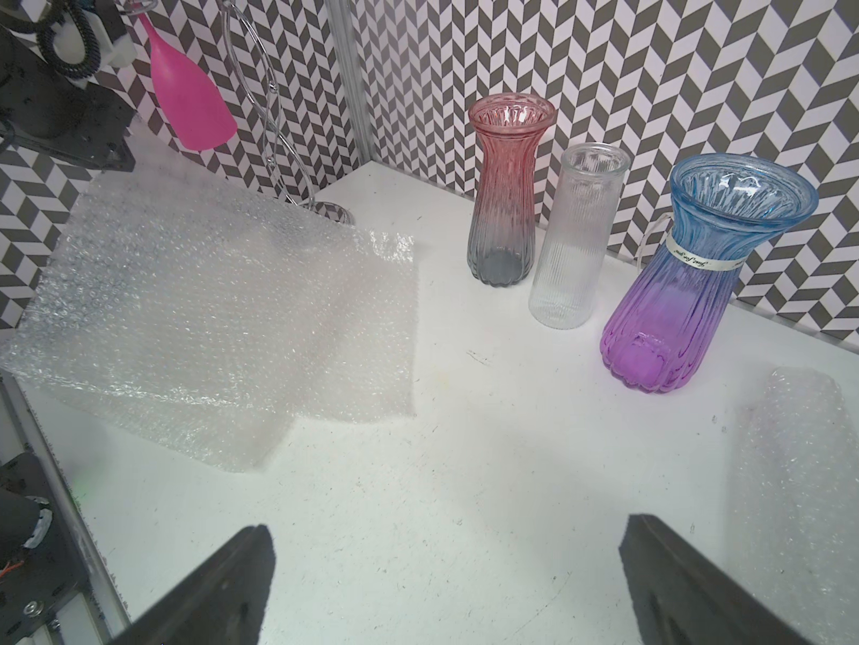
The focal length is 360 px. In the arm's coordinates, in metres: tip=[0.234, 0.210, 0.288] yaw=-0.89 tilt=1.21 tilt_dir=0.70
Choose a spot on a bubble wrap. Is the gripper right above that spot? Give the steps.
Bubble wrap: at (812, 558)
Going straight down, the gripper lands at: (426, 640)
Gap right in the image ≈ 0.283 m
Gap up in the image ≈ 0.041 m
Image right, in the arm's axes = (cos(yaw), sin(yaw)) = (cos(-0.89), sin(-0.89)) = (0.629, -0.777)
Image up, in the arm's axes = (-sin(yaw), cos(yaw)) = (0.777, 0.629)
Move = gap right · image right + gap up · image up = 0.283 · (0.629, -0.777) + 0.041 · (0.777, 0.629) = (0.210, -0.194) m
Target = tip + move = (0.234, 0.210) + (0.210, -0.194) = (0.444, 0.016) m
Distance to move = √(0.210² + (-0.194)²) = 0.286 m
Lined up (within 0.02 m)? 0.286 ≥ 0.02, so no
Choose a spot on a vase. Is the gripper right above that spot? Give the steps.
Vase: at (740, 200)
Going straight down, the gripper lands at: (426, 640)
Gap right in the image ≈ 0.271 m
Gap up in the image ≈ 0.261 m
Image right, in the arm's axes = (cos(yaw), sin(yaw)) = (cos(-0.89), sin(-0.89)) = (0.629, -0.777)
Image up, in the arm's axes = (-sin(yaw), cos(yaw)) = (0.777, 0.629)
Move = gap right · image right + gap up · image up = 0.271 · (0.629, -0.777) + 0.261 · (0.777, 0.629) = (0.373, -0.046) m
Target = tip + move = (0.234, 0.210) + (0.373, -0.046) = (0.607, 0.164) m
Distance to move = √(0.373² + (-0.046)²) = 0.376 m
Lined up (within 0.02 m)? 0.376 ≥ 0.02, so no
